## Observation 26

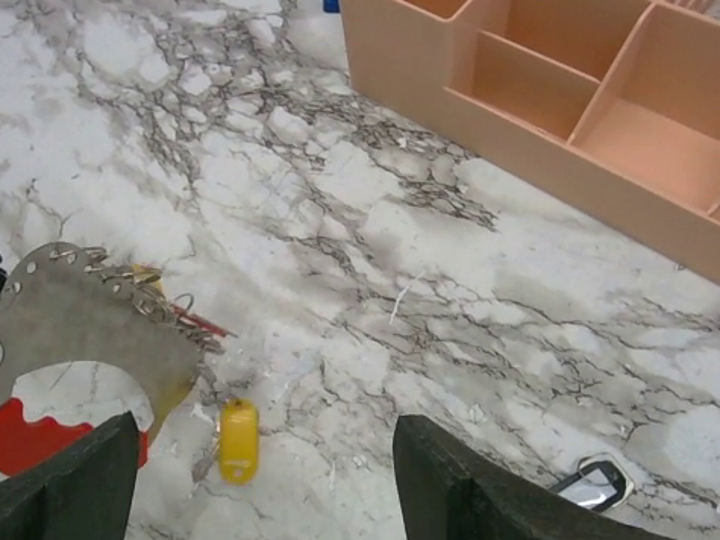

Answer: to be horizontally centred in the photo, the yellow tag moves right.
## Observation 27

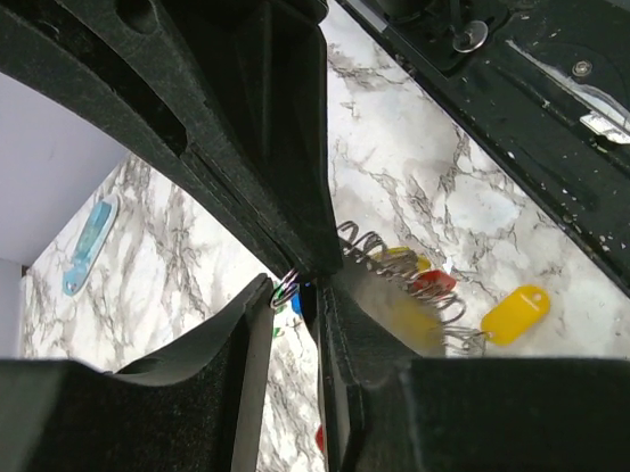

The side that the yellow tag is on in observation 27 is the right.
